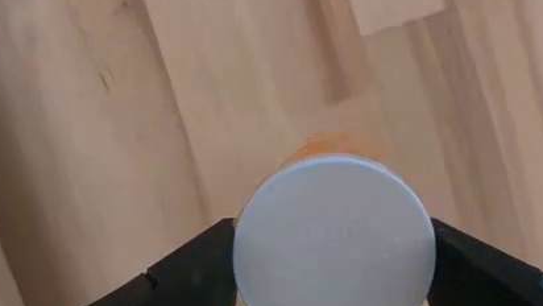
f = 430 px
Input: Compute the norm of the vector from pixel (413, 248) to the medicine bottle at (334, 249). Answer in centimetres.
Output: 1.6 cm
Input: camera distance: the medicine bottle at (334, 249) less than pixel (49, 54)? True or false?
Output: true
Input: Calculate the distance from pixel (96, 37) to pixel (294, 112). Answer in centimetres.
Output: 10.2 cm
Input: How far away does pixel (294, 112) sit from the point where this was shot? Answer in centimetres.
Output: 20.3 cm
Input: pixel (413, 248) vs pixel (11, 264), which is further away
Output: pixel (11, 264)
